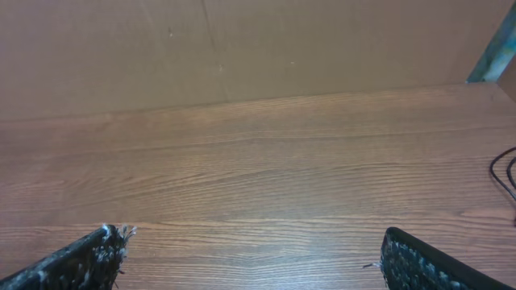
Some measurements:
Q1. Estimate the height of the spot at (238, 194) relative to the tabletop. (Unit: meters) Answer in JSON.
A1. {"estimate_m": 0.000}

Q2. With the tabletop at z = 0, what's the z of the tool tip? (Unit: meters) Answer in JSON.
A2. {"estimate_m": 0.399}

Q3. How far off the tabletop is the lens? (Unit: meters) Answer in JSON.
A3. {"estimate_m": 0.492}

